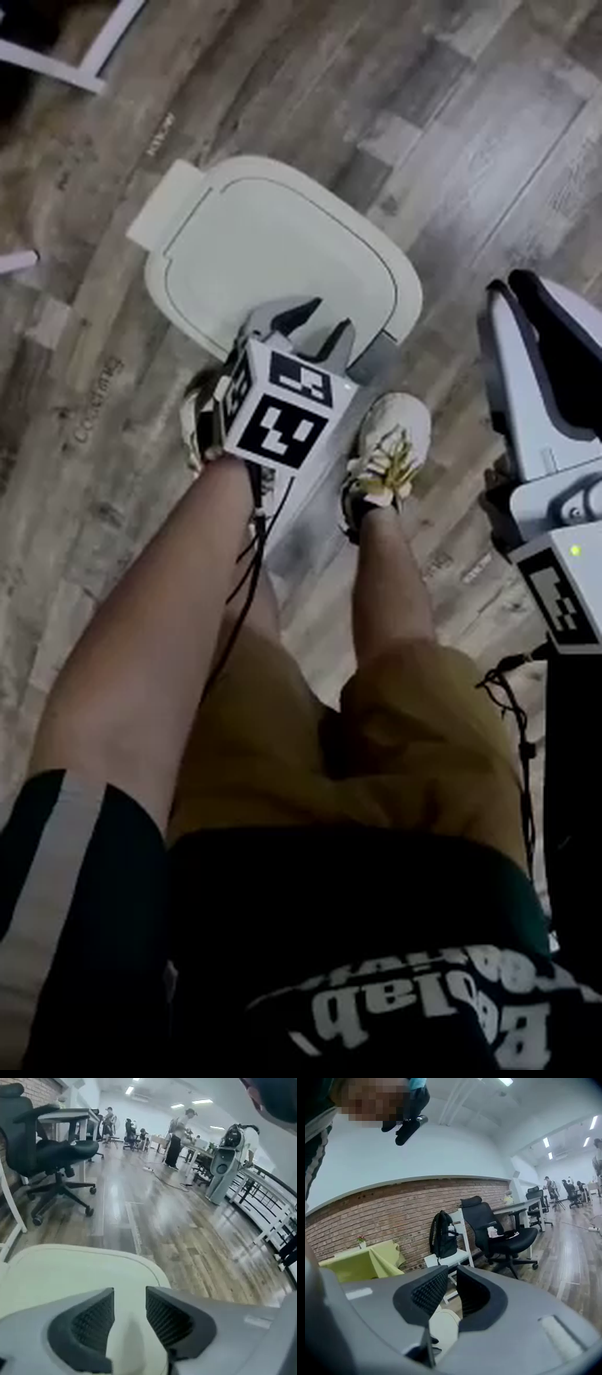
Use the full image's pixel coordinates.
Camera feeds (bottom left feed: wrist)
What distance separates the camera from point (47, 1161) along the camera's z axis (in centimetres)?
41.1

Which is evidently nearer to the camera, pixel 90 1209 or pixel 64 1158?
pixel 64 1158

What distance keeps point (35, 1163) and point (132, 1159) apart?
8.394 ft

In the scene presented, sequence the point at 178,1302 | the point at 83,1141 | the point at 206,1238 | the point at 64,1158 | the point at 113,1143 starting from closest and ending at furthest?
the point at 178,1302 < the point at 64,1158 < the point at 83,1141 < the point at 206,1238 < the point at 113,1143

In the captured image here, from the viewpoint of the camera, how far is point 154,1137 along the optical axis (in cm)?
370.5

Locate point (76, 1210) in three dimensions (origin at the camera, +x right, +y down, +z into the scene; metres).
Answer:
(-0.554, -0.129, 0.778)

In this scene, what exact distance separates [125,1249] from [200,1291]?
52.8 centimetres

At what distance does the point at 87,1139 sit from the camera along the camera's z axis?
1607 mm

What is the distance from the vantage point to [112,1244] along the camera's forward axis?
67.1 cm

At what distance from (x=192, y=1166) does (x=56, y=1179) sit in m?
3.169

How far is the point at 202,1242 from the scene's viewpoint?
0.982 metres

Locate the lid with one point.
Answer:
(70, 1276)

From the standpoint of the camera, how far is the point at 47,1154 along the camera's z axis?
390 millimetres

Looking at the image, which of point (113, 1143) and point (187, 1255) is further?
point (113, 1143)

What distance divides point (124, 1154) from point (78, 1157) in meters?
2.960

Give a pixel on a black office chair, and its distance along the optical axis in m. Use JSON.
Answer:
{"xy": [51, 1154], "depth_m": 0.398}

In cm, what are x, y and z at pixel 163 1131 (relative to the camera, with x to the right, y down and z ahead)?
(77.2, -399.7, 417.2)

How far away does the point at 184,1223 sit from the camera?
1.100 meters

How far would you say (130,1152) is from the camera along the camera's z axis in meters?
3.491
